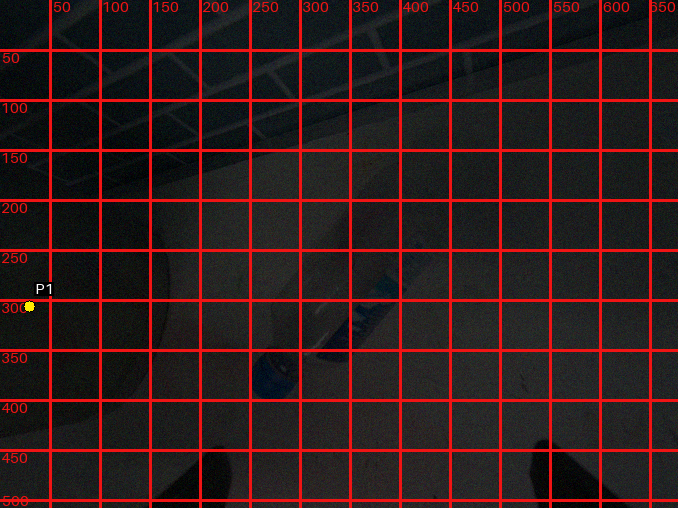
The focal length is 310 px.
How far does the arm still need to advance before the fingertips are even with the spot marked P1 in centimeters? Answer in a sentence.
The gripper's remaining advance to be level with the spot marked P1 is 12.9 centimetres.

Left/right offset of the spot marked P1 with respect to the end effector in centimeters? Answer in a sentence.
I need to move sideways to line up with the spot marked P1, and the move is 24.5 centimetres to the left.

